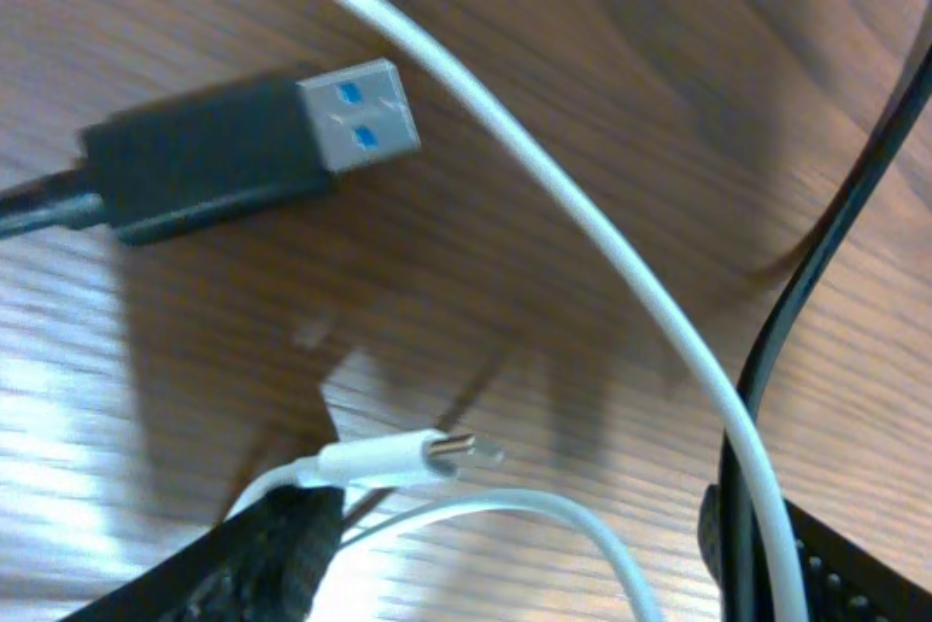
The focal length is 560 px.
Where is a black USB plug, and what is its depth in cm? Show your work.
Position in the image: (207, 156)
Opposite edges: (165, 103), (201, 226)
Span in pixels = √((201 − 165)² + (226 − 103)²) = 128 px
True span ≈ 1.7 cm
Distance = focal length × true span ÷ span in pixels = 560 × 1.7 ÷ 128 = 7.4 cm
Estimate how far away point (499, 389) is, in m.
0.103
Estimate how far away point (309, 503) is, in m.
0.091
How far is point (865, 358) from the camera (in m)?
0.132
